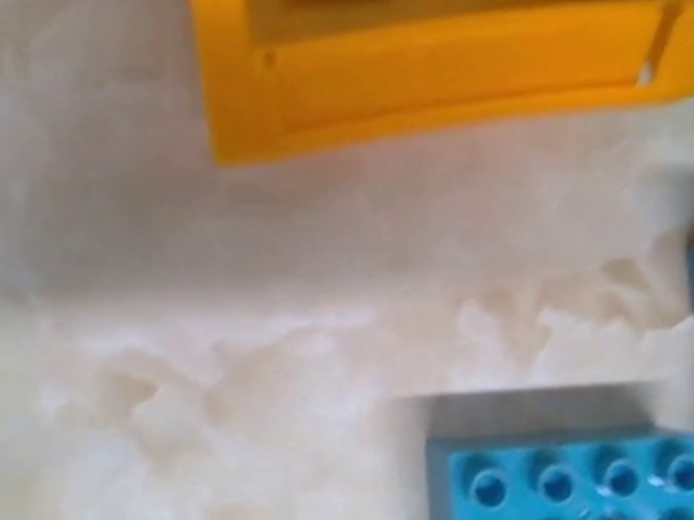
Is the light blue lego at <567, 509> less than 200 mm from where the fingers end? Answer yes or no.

Yes.

